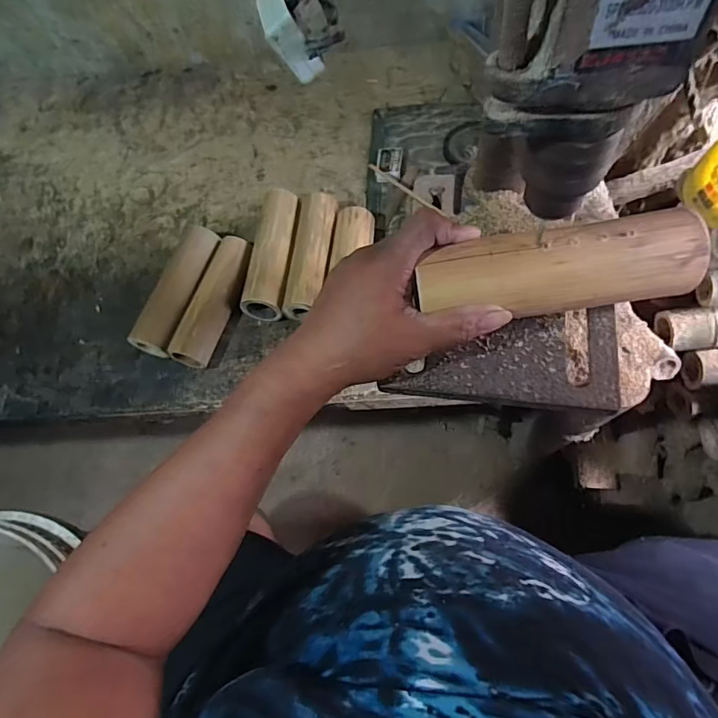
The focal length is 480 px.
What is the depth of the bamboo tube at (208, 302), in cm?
64.2
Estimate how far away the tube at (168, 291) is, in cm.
64.9
